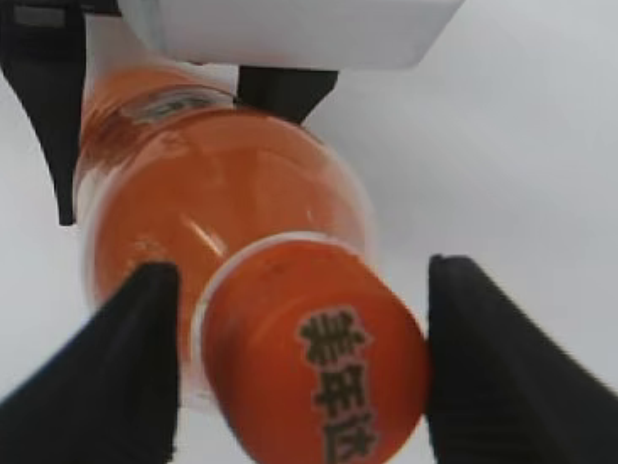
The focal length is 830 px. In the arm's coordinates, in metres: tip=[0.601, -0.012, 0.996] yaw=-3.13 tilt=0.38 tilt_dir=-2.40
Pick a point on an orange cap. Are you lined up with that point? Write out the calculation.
Orange cap: at (316, 360)
Where the gripper would land: (306, 326)
Offset right in the picture ~ -0.003 m
Offset up in the picture ~ 0.001 m
Picture right, in the arm's axes = (cos(yaw), sin(yaw)) = (cos(-3.13), sin(-3.13)) = (-1.000, -0.012)
Picture up, in the arm's axes = (-sin(yaw), cos(yaw)) = (0.012, -1.000)
Move = offset right * picture right + offset up * picture up = -0.003 * (-1.000, -0.012) + 0.001 * (0.012, -1.000) = (0.003, -0.001) m
Goal = tip + move = (0.601, -0.012) + (0.003, -0.001) = (0.604, -0.013) m
Length of the move = sqrt(0.003**2 + (-0.001)**2) = 0.003 m
Lined up (within 0.02 m)? 0.003 < 0.02, so yes
